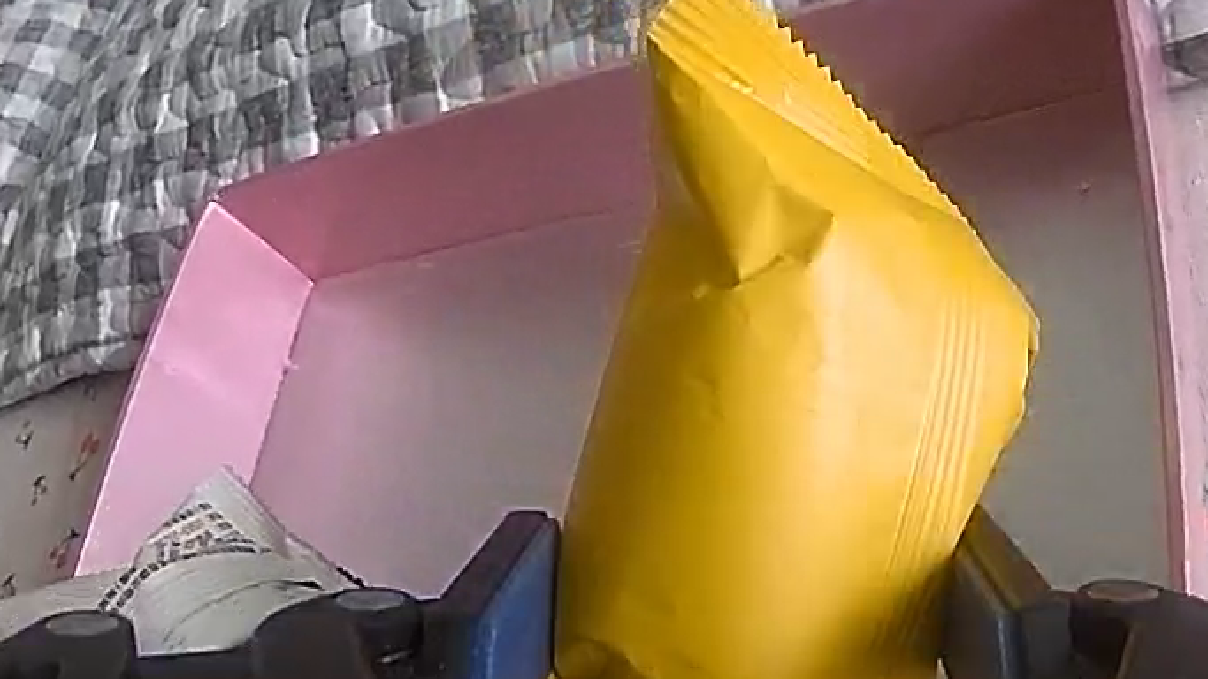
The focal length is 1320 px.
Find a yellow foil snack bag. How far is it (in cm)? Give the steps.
Location: (818, 370)
Edges: (584, 447), (947, 555)
Apparent span = sqrt((947 - 584)**2 + (555 - 447)**2) = 379 px
Real span ~ 3.8 cm
Distance = focal length * real span / apparent span = 1320 * 3.8 / 379 = 13.2 cm
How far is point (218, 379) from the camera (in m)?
0.333
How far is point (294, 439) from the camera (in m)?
0.336
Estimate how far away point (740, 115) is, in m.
0.133
